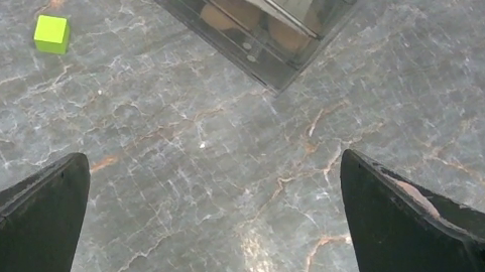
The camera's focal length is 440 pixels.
Prompt: From this vantage point, how far off is the lime green square @ <52, 26>?
(A) 67.0 cm
(B) 38.8 cm
Response: (B)

Prompt: Tell me how wide the lime green square @ <52, 26> is.
(A) 6.2 cm
(B) 3.0 cm
Response: (B)

